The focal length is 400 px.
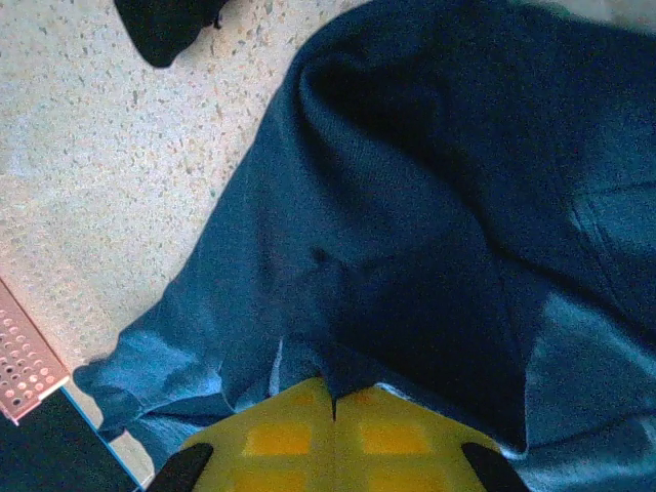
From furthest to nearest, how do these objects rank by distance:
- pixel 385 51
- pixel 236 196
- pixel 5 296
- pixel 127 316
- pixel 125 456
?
pixel 125 456, pixel 5 296, pixel 127 316, pixel 236 196, pixel 385 51

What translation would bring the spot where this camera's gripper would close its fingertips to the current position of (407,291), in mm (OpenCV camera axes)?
(24, -21, 37)

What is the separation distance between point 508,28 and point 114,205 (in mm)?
250

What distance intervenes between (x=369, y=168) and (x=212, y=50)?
3.29 inches

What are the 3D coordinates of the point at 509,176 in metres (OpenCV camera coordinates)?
(0.052, -0.021, 0.114)

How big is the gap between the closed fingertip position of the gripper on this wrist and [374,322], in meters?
0.043

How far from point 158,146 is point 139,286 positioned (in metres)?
0.138

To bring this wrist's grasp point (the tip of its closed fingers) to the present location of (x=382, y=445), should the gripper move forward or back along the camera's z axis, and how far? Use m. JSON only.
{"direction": "back", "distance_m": 0.023}

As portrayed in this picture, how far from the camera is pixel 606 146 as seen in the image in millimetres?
98

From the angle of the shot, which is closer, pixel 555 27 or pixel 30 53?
pixel 555 27

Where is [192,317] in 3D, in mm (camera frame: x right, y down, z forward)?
(-85, 41, 248)

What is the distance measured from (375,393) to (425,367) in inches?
2.23

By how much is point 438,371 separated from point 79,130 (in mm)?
246

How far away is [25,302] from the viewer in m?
0.563

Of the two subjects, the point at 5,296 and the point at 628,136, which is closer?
the point at 628,136

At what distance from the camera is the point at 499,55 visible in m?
0.102

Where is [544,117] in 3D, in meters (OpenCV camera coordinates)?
(0.056, -0.035, 0.103)

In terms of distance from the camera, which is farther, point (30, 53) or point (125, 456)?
point (125, 456)

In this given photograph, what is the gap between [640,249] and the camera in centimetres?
10.4

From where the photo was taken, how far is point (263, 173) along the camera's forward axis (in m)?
0.155

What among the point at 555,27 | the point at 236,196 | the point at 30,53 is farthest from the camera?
the point at 30,53

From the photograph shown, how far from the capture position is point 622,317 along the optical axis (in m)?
0.114

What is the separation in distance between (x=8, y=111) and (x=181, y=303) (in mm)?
197

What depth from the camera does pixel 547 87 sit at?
10.0 cm

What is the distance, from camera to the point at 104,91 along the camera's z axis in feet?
0.685

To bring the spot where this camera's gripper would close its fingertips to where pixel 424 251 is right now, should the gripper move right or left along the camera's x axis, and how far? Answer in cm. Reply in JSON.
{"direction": "right", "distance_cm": 2.8}

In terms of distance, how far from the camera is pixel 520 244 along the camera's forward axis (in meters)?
0.121
